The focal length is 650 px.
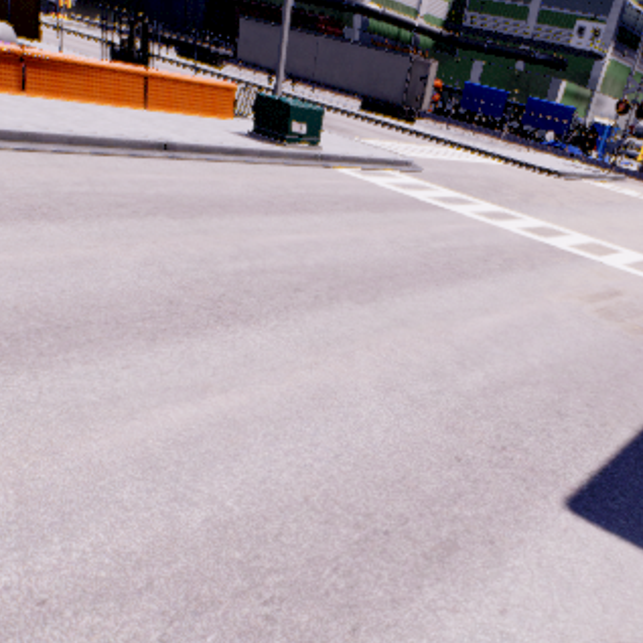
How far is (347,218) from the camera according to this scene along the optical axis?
13.4 m

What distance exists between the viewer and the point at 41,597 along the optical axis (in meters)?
3.27

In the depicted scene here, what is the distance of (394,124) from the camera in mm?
37306

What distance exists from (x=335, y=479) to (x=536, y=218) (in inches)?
612

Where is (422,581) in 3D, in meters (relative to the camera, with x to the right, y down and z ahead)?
(0.62, 1.58, 3.71)

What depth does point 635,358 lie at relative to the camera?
8444 millimetres

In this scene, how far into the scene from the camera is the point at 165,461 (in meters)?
4.55

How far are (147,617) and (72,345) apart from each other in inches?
131

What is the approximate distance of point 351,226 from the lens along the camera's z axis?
12.7 m

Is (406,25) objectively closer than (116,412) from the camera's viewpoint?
No

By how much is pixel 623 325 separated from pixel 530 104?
46112 millimetres

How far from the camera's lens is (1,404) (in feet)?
16.2

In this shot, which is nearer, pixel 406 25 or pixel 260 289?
pixel 260 289

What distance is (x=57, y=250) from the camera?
8.37 metres

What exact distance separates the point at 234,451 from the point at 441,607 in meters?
1.97

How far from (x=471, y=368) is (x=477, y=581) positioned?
11.7 ft

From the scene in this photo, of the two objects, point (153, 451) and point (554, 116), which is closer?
point (153, 451)

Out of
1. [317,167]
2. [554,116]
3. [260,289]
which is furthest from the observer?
[554,116]

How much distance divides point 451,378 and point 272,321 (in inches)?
81.8

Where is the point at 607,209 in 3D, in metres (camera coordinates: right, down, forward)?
(10.57, -4.01, 23.81)

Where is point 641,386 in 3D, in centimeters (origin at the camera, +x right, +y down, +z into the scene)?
(391, 78, 747)

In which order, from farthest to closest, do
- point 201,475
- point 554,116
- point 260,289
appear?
point 554,116, point 260,289, point 201,475

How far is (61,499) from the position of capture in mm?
4015
